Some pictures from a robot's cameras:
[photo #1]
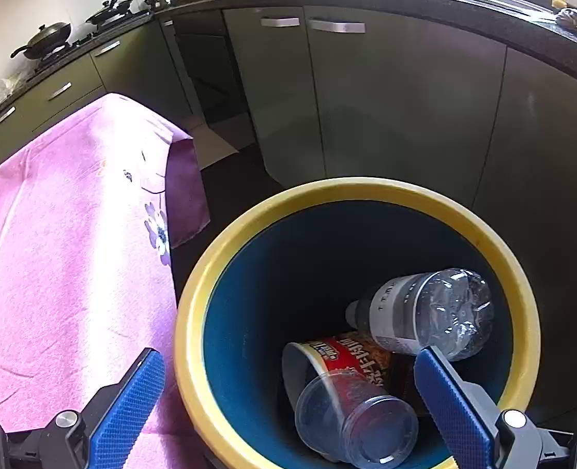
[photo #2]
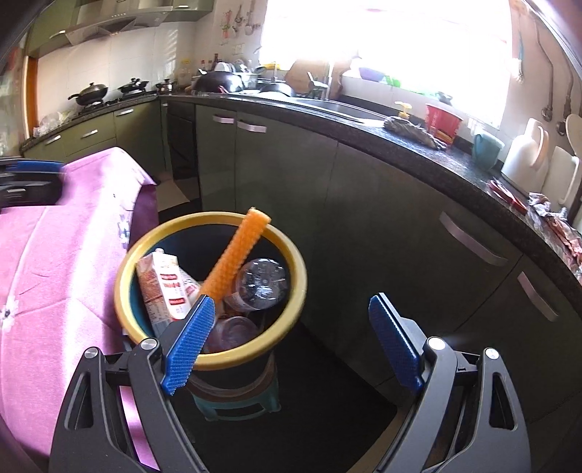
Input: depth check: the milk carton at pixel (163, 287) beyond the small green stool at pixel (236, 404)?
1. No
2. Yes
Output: 1
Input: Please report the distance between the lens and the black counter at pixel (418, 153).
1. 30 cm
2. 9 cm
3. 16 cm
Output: 1
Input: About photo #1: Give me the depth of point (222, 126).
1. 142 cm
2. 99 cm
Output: 1
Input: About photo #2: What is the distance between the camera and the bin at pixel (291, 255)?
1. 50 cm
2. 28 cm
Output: 2
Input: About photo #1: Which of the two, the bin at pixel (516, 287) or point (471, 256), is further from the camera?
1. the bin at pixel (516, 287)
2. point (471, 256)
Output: 2
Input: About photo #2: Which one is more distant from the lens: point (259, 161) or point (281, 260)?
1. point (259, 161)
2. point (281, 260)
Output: 1
